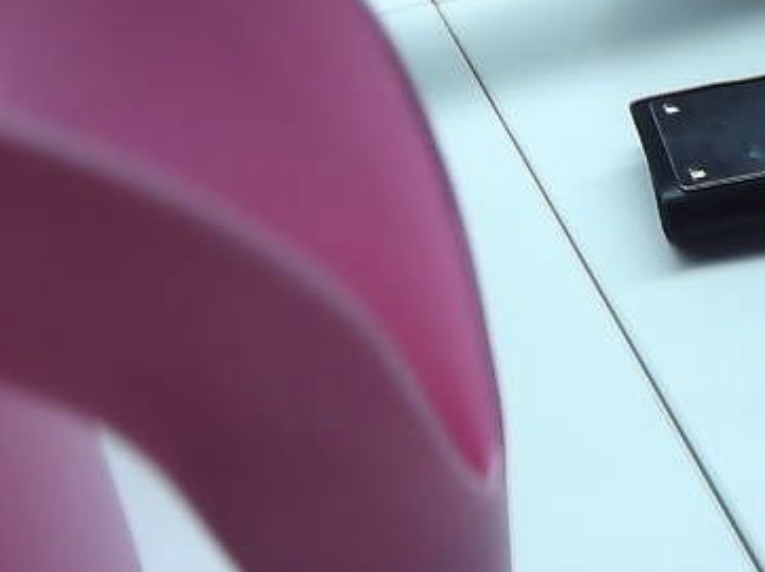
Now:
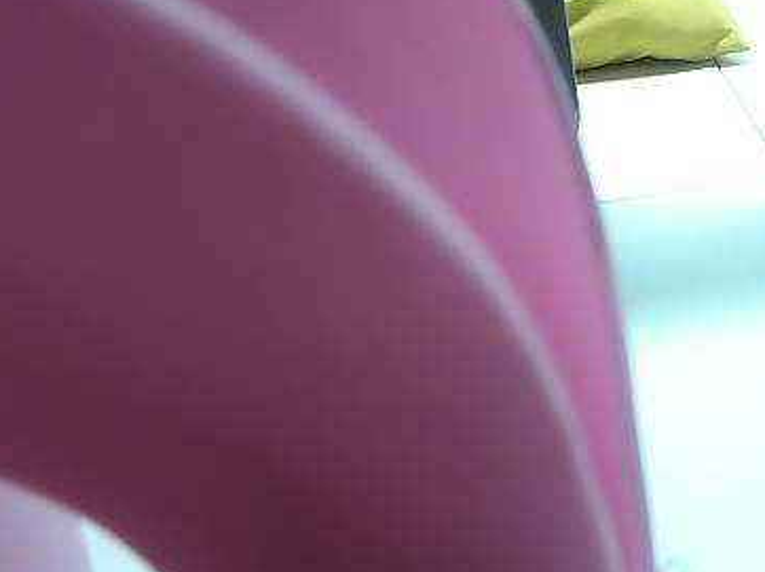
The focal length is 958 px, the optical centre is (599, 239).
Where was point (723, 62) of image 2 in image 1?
out of view
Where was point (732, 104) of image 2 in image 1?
out of view
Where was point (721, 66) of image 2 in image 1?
out of view
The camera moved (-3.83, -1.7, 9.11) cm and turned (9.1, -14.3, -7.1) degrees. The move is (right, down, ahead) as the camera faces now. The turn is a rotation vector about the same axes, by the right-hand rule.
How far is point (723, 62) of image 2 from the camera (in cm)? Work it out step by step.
Match in image 1: out of view, so can't triangulate
Depth by eye: about 69.4 cm
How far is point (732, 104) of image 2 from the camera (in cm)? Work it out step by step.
Match in image 1: out of view, so can't triangulate
Depth by eye: about 61.5 cm
